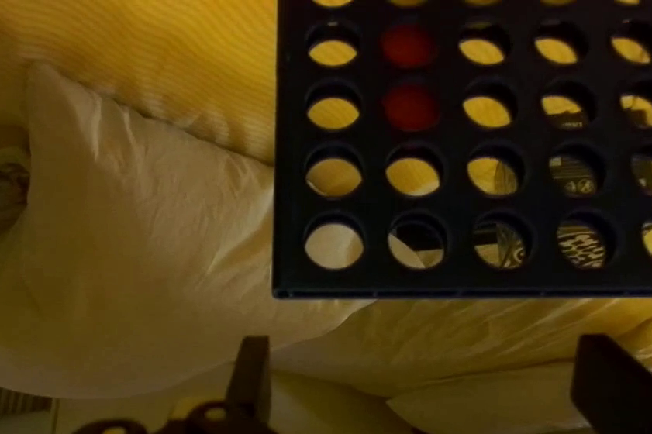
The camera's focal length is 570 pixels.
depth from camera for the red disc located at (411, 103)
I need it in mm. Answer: 251 millimeters.
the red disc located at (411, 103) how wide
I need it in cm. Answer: 2.3 centimeters.
